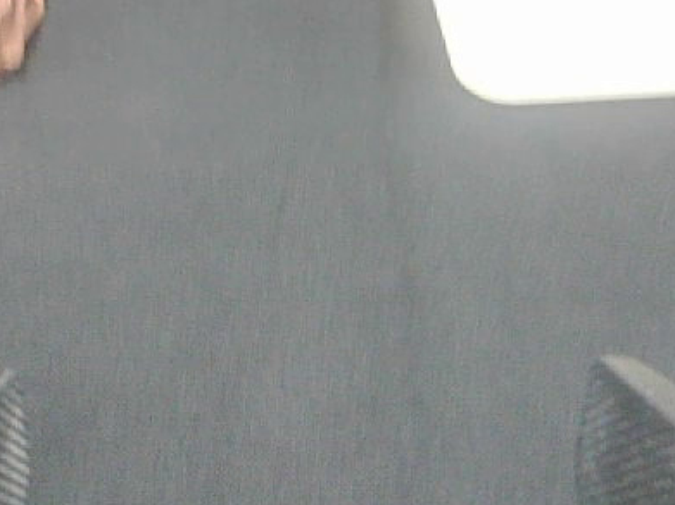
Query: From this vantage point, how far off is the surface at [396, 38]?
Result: 48.0 centimeters.
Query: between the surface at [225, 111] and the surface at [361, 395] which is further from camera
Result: The surface at [225, 111].
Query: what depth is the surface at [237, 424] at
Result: 35.2 centimeters.
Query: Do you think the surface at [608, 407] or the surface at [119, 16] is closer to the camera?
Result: The surface at [608, 407].
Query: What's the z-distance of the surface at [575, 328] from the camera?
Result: 37.6 centimeters.
